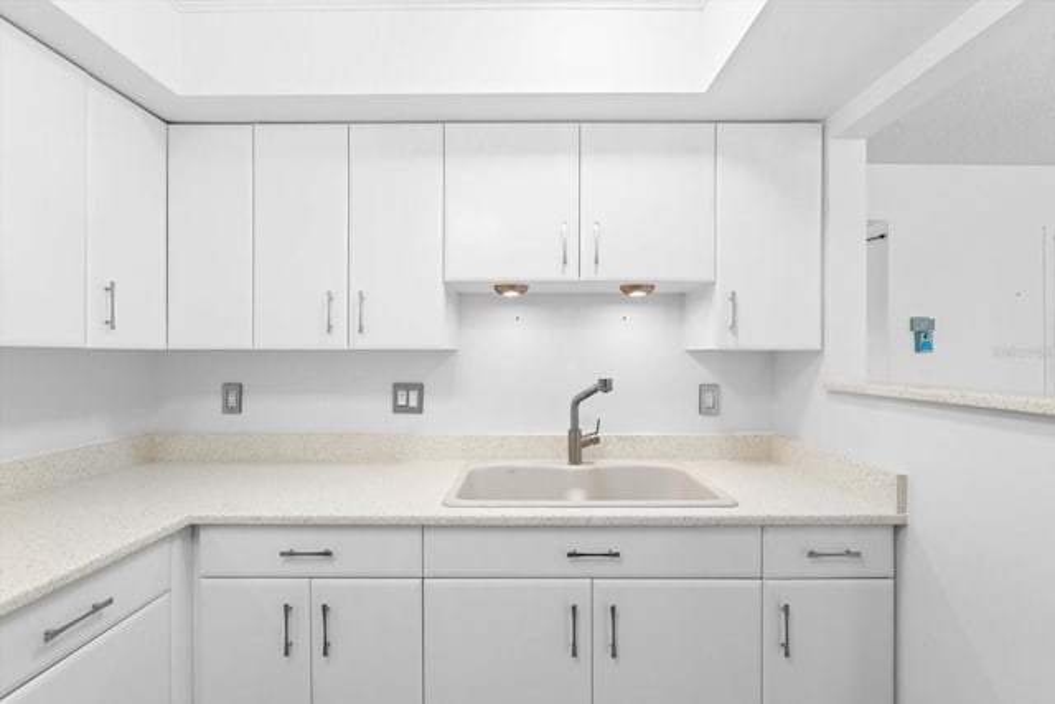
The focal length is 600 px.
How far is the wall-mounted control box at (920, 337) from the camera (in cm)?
314.6
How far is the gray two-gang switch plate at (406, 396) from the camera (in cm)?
227.5
